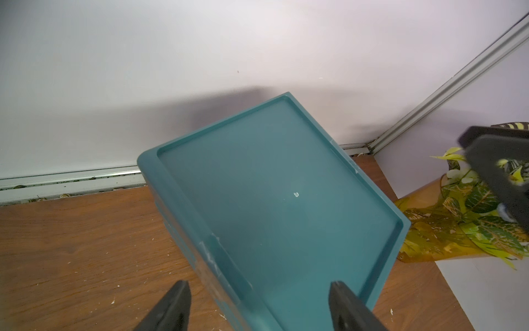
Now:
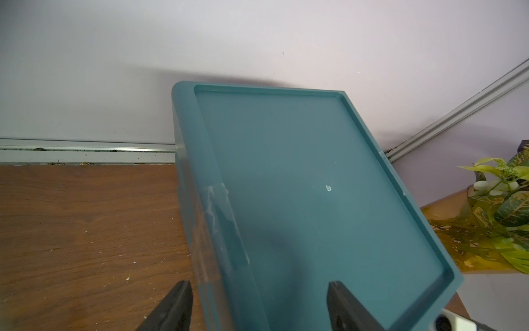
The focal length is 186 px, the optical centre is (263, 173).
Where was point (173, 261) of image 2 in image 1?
[156, 280]
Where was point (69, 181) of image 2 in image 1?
[50, 215]
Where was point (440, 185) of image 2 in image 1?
[423, 172]
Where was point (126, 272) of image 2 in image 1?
[111, 296]
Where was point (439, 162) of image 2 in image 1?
[421, 149]
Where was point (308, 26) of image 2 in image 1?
[257, 43]
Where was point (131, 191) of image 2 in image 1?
[110, 218]
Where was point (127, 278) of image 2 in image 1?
[112, 302]
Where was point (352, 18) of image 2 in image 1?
[301, 30]
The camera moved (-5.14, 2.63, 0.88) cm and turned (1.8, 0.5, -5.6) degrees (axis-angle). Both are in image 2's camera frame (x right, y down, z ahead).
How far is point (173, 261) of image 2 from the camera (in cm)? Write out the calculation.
Same point in image 1: (156, 280)
Lens distortion: small, but non-square pixels can throw off triangulation
Depth by eye ≈ 27.2 cm
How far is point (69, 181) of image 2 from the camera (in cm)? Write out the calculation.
Same point in image 1: (50, 215)
Lens distortion: small
With the camera's turn undone = (50, 215) rotated by (-1.8, -0.5, 5.6) degrees = (41, 200)
Disparity in x = 41 - 69 = -28 px
Pixels from centre = 41 - 263 = -222 px
Depth = (focal length * move right - pixels from centre * move ahead) / disparity = (186 * (-5.14) - (-222) * 0.88) / (-28) = (-956.04 - (-195.36)) / (-28) = -760.68 / (-28) = 27.2 cm
